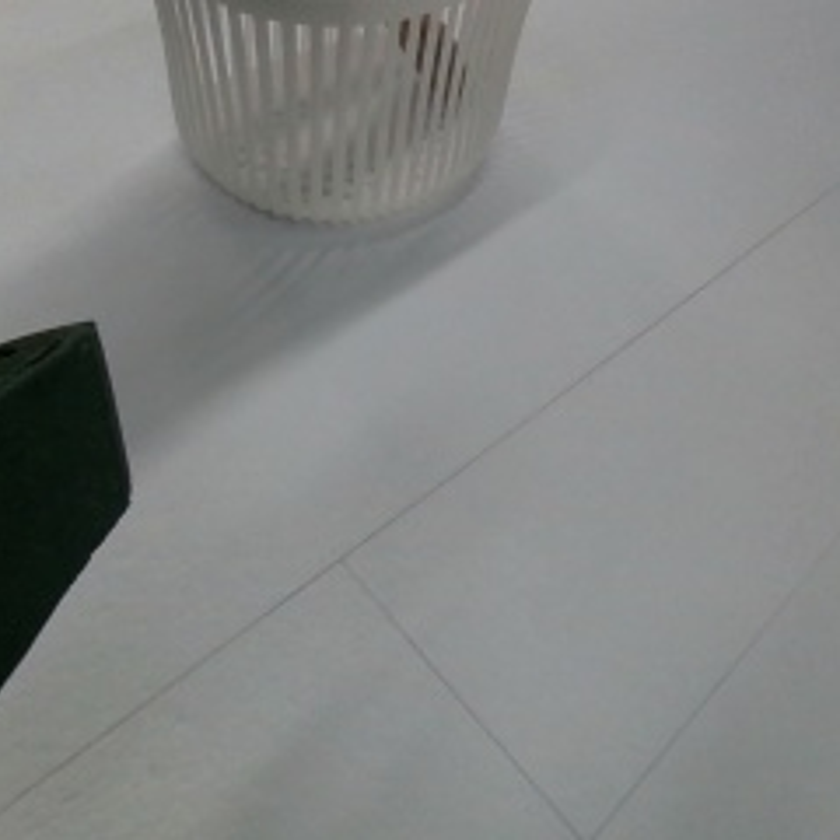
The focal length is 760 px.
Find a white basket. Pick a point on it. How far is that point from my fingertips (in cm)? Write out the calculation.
Where the fingertips would meet: at (474, 387), depth ≈ 10.8 cm
White basket: at (341, 96), depth ≈ 22.1 cm
Ahead = object depth - fingertip depth = 22.1 - 10.8 = 11.3 cm
Right of the fingertips ≈ -3.4 cm
Down from the fingertips ≈ -9.0 cm
Total distance = √(ahead² + right² + down²) = √(11.3² + (-3.4)² + (-9.0)²) = 14.8 cm
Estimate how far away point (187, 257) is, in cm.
25.6
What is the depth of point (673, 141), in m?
0.340
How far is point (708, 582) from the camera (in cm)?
22.3
